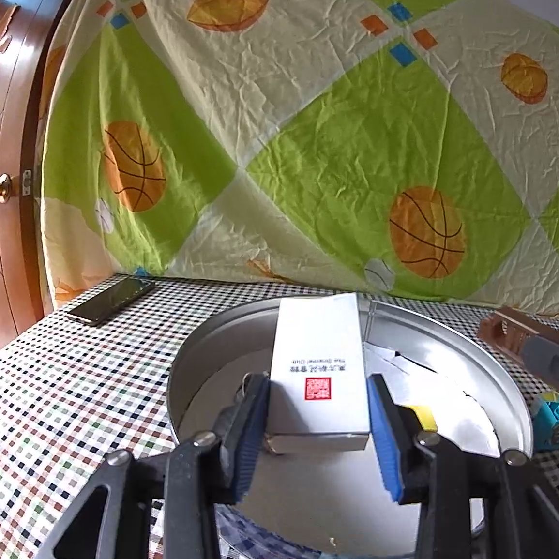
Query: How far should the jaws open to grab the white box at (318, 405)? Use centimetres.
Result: 4.0 cm
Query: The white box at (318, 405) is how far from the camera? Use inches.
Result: 4.4 in
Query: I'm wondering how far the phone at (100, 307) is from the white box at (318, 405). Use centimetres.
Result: 39.8 cm
